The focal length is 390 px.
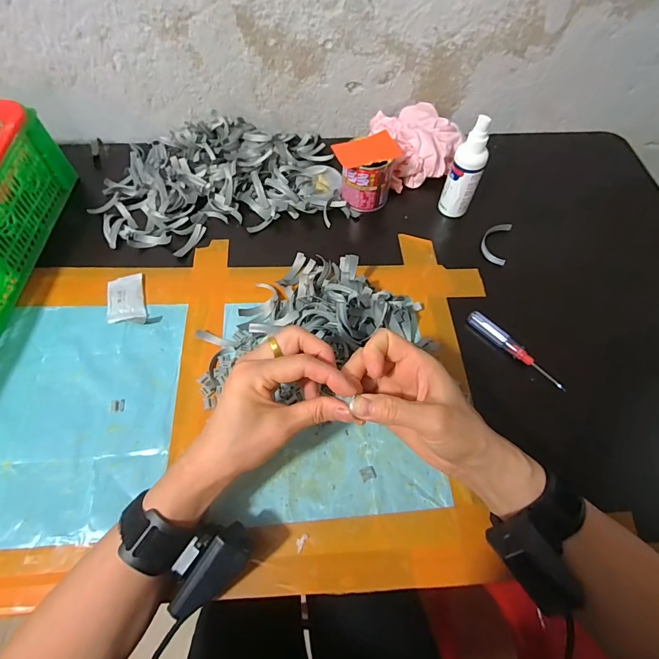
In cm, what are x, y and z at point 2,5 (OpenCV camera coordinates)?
(-38.2, -37.8, 45.1)

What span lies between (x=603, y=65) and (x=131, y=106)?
2.218ft

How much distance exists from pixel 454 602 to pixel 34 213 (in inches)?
38.97

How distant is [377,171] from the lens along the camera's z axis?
18.85 inches

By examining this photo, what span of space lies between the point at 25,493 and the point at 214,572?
0.667ft

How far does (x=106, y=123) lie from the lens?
582mm

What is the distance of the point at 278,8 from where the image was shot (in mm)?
470

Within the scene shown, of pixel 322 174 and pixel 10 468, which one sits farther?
pixel 322 174

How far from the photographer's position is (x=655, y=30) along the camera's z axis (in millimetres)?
511

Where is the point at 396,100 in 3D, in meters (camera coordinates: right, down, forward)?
(0.100, -0.343, 0.577)

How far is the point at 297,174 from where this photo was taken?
1.784 feet

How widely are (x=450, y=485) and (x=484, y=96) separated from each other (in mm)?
551

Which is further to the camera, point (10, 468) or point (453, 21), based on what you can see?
point (453, 21)

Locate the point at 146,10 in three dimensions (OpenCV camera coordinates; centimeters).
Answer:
(-22.1, -38.5, 46.6)

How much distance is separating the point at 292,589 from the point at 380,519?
0.301ft

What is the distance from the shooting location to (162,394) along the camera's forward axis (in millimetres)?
395

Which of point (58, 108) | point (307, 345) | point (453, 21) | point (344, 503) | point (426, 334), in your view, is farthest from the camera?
point (58, 108)

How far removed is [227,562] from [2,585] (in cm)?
19.3

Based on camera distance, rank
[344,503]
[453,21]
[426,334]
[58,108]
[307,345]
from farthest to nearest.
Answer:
1. [58,108]
2. [453,21]
3. [426,334]
4. [344,503]
5. [307,345]

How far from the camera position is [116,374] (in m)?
0.406

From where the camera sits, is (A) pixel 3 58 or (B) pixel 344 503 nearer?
(B) pixel 344 503

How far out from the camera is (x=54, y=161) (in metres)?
0.518

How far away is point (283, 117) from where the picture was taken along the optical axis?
0.585m
